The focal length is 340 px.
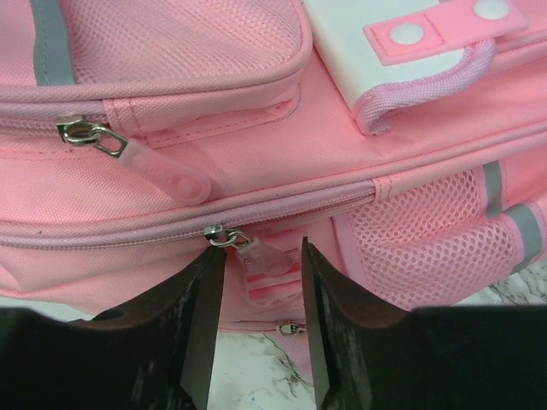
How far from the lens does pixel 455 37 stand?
0.13 meters

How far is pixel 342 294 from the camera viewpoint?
8.8cm

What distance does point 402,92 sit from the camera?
0.12 m

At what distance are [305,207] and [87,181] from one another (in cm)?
7.7

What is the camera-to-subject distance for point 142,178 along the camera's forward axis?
114mm

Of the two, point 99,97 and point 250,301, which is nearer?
point 99,97

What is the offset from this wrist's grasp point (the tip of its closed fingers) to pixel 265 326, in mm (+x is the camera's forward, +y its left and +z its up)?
(33, 0, -45)

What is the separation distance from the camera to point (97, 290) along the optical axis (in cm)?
14.4

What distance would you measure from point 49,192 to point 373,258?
132 mm

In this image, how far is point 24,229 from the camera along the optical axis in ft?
0.36

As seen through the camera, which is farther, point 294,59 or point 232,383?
point 232,383

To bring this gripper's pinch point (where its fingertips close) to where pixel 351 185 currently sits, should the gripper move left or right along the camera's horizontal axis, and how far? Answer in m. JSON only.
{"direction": "right", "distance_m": 0.036}

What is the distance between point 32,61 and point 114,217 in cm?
5.2

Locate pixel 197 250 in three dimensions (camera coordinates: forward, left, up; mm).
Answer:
(140, 33, -18)

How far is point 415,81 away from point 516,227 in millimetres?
84

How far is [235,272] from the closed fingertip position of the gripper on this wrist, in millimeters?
16

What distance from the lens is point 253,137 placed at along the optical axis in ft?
0.41

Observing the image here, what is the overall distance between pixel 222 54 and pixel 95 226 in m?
0.07

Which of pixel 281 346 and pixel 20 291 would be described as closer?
pixel 20 291

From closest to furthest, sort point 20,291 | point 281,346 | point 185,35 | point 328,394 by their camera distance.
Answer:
point 328,394 < point 185,35 < point 20,291 < point 281,346

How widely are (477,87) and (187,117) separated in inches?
4.85

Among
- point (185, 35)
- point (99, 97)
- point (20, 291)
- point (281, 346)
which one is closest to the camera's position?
point (99, 97)

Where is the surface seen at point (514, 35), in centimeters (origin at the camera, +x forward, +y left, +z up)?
(13.5, -9.7, 7.0)

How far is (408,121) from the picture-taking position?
0.14m

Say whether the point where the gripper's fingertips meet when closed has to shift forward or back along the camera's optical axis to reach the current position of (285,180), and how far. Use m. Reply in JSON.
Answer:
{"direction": "back", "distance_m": 0.022}

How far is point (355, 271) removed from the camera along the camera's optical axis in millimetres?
158

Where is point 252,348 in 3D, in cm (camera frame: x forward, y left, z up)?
(23.9, 1.7, -10.1)
